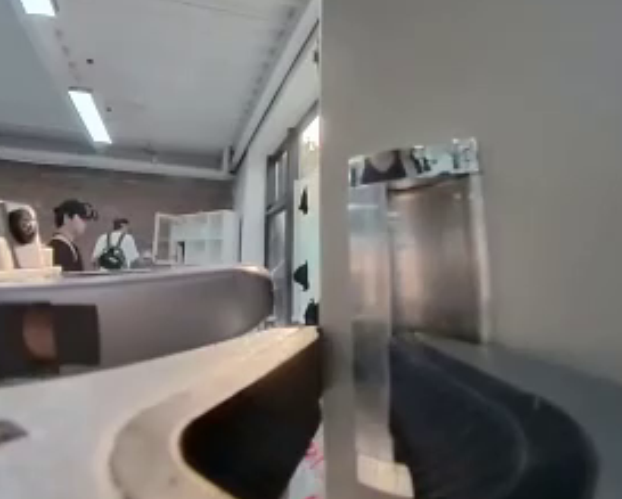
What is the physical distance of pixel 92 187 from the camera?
4.236 m

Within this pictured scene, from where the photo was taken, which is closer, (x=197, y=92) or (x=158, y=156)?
(x=197, y=92)

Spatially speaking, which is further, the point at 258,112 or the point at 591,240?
the point at 258,112

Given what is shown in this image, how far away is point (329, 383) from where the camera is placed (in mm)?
120

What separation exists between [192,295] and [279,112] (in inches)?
121.18

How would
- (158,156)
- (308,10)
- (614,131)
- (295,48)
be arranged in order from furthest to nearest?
1. (158,156)
2. (295,48)
3. (308,10)
4. (614,131)

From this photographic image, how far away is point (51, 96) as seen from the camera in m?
2.932

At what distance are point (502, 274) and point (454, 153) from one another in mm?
41

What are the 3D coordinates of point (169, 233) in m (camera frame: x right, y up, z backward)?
(-1.874, 0.167, -4.542)

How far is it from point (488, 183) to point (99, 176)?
16.857 ft

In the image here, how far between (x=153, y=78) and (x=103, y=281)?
3334 millimetres

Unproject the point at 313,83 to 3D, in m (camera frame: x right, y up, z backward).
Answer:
(-0.008, 1.245, -2.397)

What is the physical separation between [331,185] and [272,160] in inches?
157.98

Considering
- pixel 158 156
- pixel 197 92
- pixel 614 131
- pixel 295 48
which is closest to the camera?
pixel 614 131

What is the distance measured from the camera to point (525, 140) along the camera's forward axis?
8.9 centimetres

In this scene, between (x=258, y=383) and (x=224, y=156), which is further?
(x=224, y=156)

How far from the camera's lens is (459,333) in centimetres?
10.4

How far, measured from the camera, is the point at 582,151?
81 millimetres

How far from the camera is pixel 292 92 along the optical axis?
8.327 feet

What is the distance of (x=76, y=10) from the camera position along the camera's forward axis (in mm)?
1833

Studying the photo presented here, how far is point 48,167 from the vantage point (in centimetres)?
406.5

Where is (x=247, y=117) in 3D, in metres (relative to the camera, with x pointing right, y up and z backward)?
(-0.722, 1.401, -3.543)

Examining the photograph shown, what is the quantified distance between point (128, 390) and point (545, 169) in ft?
0.400
